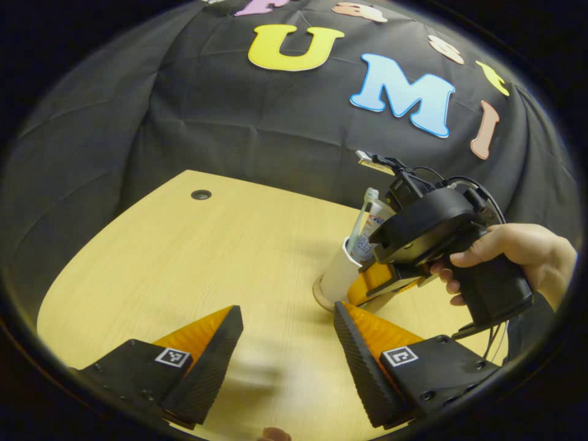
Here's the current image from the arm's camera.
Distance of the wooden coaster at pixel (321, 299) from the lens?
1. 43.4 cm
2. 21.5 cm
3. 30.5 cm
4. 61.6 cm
3
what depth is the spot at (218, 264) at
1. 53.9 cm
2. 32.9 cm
2
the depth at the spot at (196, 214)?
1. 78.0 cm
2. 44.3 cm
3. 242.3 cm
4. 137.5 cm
2
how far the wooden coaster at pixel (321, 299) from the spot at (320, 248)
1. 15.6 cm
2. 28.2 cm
1
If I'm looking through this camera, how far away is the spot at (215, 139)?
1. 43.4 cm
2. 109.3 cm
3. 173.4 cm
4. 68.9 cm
4
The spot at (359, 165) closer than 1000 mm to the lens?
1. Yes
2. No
1
